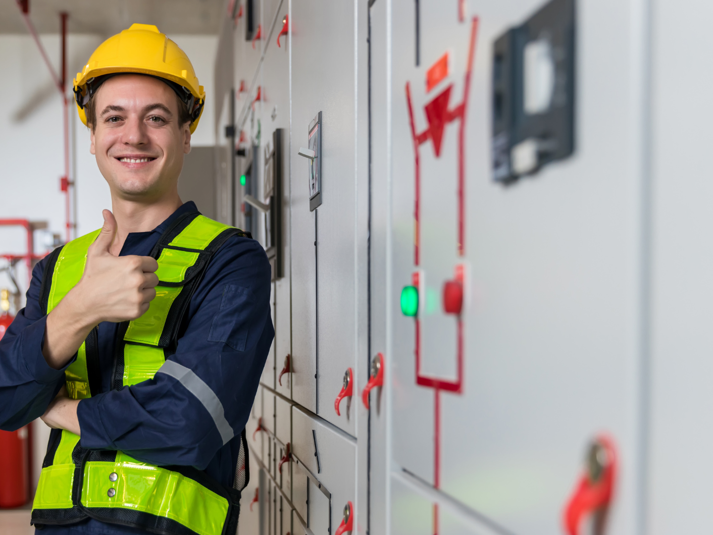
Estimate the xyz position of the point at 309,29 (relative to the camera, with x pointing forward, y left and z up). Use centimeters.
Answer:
(178, 12, 62)

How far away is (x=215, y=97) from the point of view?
18.4 feet

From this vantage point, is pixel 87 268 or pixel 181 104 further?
pixel 181 104

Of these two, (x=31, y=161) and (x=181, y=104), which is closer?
(x=181, y=104)

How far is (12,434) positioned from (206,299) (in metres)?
4.44

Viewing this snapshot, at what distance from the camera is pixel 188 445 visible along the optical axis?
117cm

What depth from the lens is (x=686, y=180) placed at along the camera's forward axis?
0.49 meters

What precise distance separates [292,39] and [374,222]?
1.06m

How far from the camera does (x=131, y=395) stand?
1.20m

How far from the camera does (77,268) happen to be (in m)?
1.44

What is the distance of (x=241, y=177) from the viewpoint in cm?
313

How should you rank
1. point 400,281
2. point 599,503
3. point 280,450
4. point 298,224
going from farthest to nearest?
point 280,450
point 298,224
point 400,281
point 599,503

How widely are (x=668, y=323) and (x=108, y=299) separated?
92cm

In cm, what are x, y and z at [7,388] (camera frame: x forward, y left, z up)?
(128, 66, -23)

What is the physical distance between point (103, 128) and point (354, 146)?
0.56 m

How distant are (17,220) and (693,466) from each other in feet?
18.8

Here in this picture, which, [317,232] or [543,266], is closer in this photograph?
[543,266]

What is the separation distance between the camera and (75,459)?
130cm

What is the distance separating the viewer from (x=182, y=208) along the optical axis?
5.01ft

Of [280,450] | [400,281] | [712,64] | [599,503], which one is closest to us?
[712,64]

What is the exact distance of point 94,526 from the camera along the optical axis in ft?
4.17

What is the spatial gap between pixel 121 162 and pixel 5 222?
457cm

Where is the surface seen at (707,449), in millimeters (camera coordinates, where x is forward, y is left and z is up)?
(472, -234, -121)
